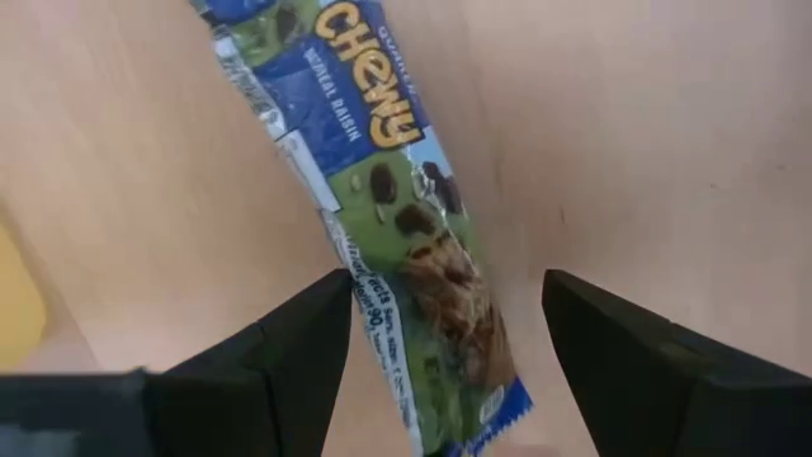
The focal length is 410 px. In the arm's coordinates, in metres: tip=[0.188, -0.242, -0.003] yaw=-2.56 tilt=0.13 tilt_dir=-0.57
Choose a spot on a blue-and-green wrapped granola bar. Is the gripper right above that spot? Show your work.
Blue-and-green wrapped granola bar: at (379, 191)
Where the gripper would land: (445, 295)
Gap right in the picture ≈ -0.015 m
Gap up in the picture ≈ 0.030 m
Picture right, in the arm's axes = (cos(yaw), sin(yaw)) = (cos(-2.56), sin(-2.56)) = (-0.836, -0.549)
Picture up, in the arm's axes = (-sin(yaw), cos(yaw)) = (0.549, -0.836)
Move = gap right × picture right + gap up × picture up = -0.015 × (-0.836, -0.549) + 0.030 × (0.549, -0.836) = (0.029, -0.017) m
New position = tip + move = (0.188, -0.242) + (0.029, -0.017) = (0.217, -0.259) m
Length of the move = √(0.029² + (-0.017)²) = 0.034 m
Lined up (within 0.02 m)? 0.034 ≥ 0.02, so no
